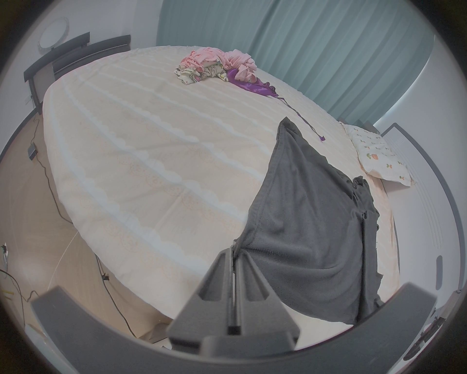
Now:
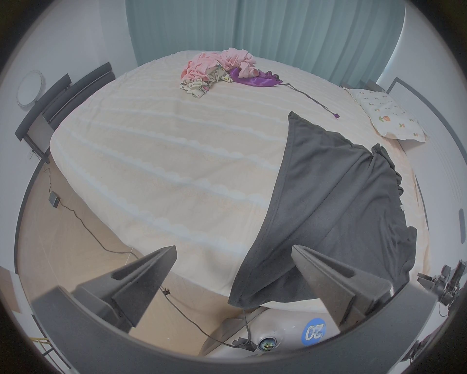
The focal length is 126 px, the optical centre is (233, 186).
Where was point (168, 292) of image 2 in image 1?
[107, 278]
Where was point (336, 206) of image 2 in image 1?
[293, 222]
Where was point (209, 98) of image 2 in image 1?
[196, 87]
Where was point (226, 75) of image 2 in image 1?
[223, 74]
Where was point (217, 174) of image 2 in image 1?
[161, 151]
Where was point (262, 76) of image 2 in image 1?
[259, 84]
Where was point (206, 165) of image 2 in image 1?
[155, 140]
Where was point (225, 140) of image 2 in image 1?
[188, 123]
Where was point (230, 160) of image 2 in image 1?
[182, 142]
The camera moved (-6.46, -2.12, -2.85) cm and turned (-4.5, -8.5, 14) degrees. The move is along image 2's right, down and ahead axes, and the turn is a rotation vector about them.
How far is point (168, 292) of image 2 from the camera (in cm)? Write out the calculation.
In image 1: (107, 278)
Lens distortion: too large to triangulate
Estimated depth ≈ 40.9 cm
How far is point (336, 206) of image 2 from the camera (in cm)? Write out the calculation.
In image 1: (293, 222)
Lens distortion: too large to triangulate
Estimated depth ≈ 18.8 cm
